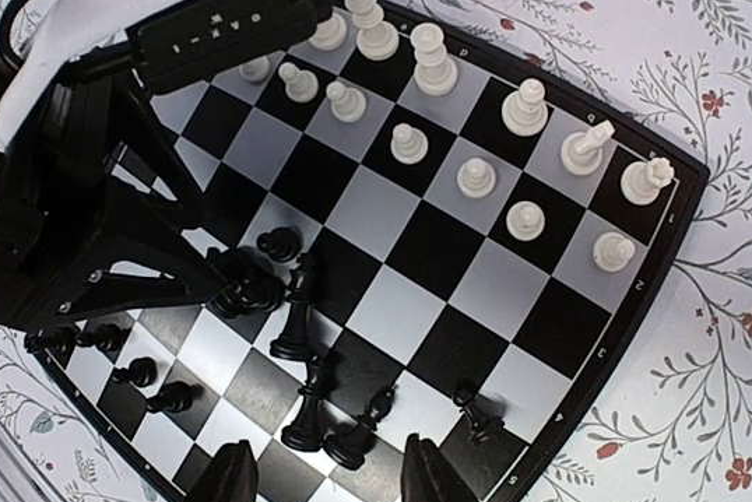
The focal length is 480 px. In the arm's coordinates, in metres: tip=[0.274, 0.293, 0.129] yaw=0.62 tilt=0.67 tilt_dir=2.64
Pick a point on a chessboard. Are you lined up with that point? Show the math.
Chessboard: pixel (434, 304)
Where the gripper would land if it went straight down: (405, 378)
Error right in the image ≈ 0.012 m
Error up in the image ≈ 0.031 m
Image right, in the arm's axes = (cos(yaw), sin(yaw)) = (cos(0.62), sin(0.62)) = (0.814, 0.581)
Image up, in the arm's axes = (-sin(yaw), cos(yaw)) = (-0.581, 0.814)
Move = error right · image right + error up · image up = 0.012 · (0.814, 0.581) + 0.031 · (-0.581, 0.814) = (-0.008, 0.032) m
New position = tip + move = (0.274, 0.293) + (-0.008, 0.032) = (0.266, 0.325) m
Distance to move = √((-0.008)² + 0.032²) = 0.033 m
Lined up (within 0.02 m)? 0.033 ≥ 0.02, so no
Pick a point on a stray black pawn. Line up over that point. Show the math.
Stray black pawn: pixel (281, 245)
Where the gripper would land if it went straight down: (405, 378)
Error right in the image ≈ -0.052 m
Error up in the image ≈ 0.058 m
Image right, in the arm's axes = (cos(yaw), sin(yaw)) = (cos(0.62), sin(0.62)) = (0.814, 0.581)
Image up, in the arm's axes = (-sin(yaw), cos(yaw)) = (-0.581, 0.814)
Move = error right · image right + error up · image up = -0.052 · (0.814, 0.581) + 0.058 · (-0.581, 0.814) = (-0.076, 0.017) m
New position = tip + move = (0.274, 0.293) + (-0.076, 0.017) = (0.198, 0.310) m
Distance to move = √((-0.076)² + 0.017²) = 0.078 m
Lined up before moving (within 0.02 m)? 0.078 ≥ 0.02, so no
